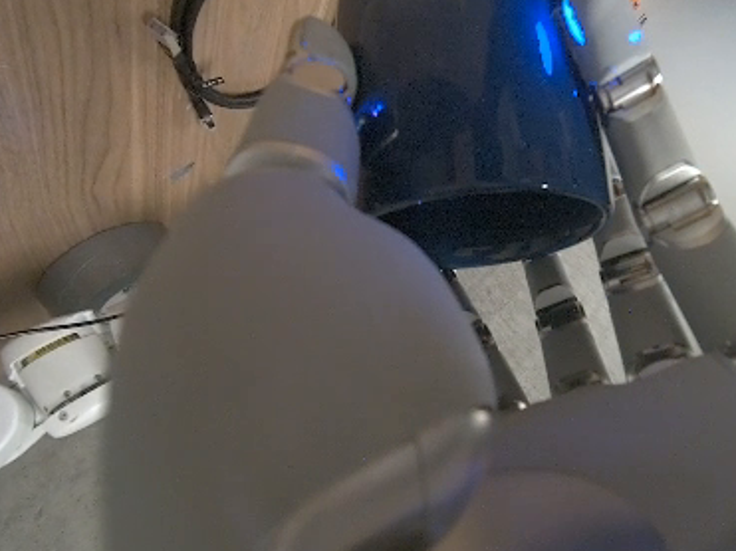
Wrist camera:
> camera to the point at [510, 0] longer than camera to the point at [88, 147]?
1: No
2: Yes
1: No
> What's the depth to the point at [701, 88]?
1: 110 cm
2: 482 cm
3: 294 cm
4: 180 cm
4: 180 cm
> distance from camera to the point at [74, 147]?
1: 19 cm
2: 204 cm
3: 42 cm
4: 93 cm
3: 42 cm
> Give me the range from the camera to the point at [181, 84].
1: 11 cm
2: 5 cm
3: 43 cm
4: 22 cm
3: 43 cm
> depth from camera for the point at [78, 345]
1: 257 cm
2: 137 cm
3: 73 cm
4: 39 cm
4: 39 cm
